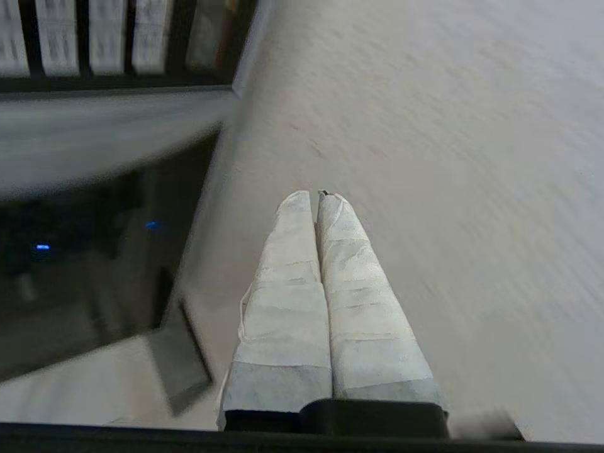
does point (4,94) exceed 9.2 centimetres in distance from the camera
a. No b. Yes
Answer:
b. Yes
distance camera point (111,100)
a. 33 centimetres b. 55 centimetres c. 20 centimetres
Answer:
c. 20 centimetres
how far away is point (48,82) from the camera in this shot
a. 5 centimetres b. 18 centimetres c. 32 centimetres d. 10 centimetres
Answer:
b. 18 centimetres
